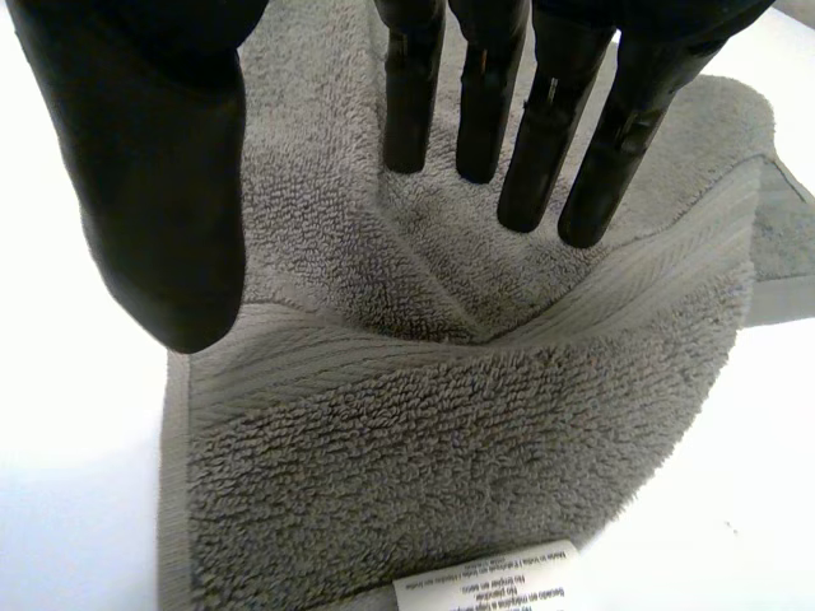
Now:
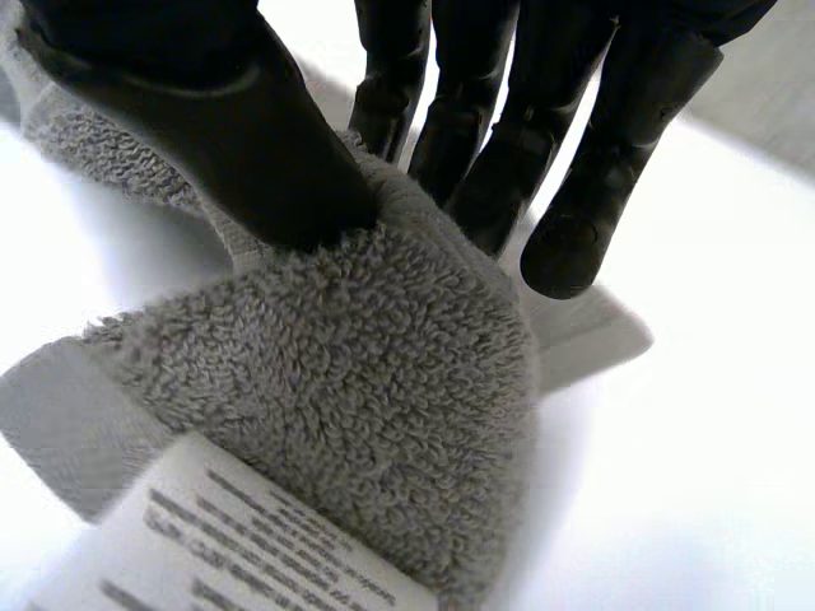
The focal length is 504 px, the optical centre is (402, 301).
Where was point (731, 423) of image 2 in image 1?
out of view
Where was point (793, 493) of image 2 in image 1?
out of view
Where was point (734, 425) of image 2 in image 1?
out of view
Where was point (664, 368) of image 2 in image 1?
out of view
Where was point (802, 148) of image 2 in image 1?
out of view
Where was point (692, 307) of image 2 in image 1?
out of view
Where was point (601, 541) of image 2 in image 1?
out of view
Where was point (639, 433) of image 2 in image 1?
out of view
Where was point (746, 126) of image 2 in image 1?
out of view
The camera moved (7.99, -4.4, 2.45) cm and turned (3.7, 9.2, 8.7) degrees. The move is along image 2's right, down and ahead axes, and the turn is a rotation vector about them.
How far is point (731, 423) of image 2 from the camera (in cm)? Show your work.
Match in image 1: out of view, so can't triangulate
Depth by eye ≈ 25.0 cm
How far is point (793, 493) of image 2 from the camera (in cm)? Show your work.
Match in image 1: out of view, so can't triangulate
Depth by eye ≈ 23.1 cm
